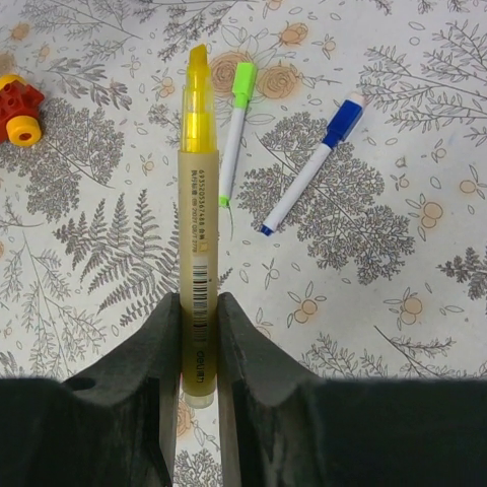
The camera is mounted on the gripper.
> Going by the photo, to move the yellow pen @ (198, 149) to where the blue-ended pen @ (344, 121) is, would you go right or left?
right
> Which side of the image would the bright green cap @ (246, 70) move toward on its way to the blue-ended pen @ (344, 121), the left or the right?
right
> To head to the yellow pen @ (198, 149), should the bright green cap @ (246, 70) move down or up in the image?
down
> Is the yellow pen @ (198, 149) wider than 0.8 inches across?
No.
